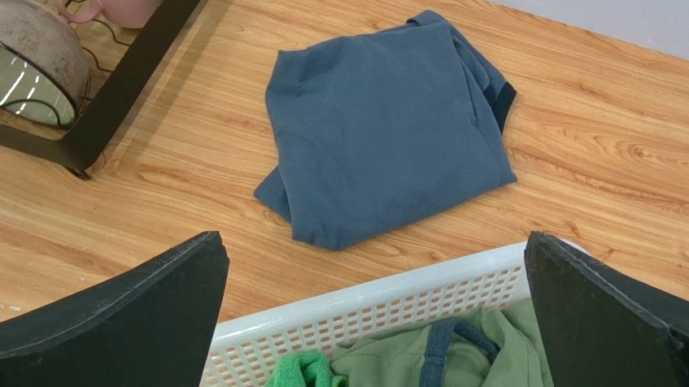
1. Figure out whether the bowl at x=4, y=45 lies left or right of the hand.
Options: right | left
left
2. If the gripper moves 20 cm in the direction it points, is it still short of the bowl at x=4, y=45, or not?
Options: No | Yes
Yes
